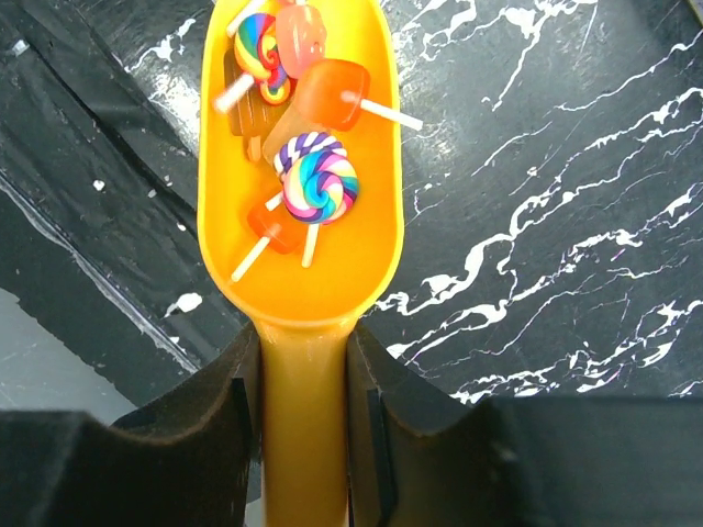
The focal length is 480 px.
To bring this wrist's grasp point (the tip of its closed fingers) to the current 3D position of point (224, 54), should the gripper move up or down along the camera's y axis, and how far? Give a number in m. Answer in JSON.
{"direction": "up", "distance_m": 0.084}

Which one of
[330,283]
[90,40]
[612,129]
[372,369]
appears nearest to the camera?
[372,369]

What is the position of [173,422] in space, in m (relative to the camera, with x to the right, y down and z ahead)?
(-0.027, 0.024, 0.069)

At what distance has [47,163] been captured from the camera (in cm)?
25.4

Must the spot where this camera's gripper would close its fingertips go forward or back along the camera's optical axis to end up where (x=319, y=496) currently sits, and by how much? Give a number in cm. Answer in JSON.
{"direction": "back", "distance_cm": 2.7}

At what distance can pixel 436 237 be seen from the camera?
31.3 centimetres

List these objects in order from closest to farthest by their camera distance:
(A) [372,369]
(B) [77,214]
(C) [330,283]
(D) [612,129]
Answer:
(A) [372,369] < (C) [330,283] < (B) [77,214] < (D) [612,129]

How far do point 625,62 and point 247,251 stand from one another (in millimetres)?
257

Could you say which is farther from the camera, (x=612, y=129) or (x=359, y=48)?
(x=612, y=129)

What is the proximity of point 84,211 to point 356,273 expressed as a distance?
0.687ft

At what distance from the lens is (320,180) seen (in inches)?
5.81

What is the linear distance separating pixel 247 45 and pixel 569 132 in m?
0.23

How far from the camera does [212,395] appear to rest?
0.08 metres

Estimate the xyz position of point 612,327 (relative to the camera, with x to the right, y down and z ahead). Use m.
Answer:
(0.194, 0.048, 0.371)

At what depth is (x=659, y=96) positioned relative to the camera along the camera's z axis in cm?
29.7

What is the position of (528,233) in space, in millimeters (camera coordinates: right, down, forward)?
(116, -20, 323)

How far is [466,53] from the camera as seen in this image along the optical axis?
0.27 metres

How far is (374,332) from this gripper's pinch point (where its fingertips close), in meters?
0.19

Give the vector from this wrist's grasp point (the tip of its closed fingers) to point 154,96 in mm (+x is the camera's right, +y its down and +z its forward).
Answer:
(-91, -110, 99)

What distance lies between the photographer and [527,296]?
1.135ft

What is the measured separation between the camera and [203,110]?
0.13m

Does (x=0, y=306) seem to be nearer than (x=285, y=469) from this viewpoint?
No

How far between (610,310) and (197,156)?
0.31 meters

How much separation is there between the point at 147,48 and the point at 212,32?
5.05 inches

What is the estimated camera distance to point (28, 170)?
254 millimetres
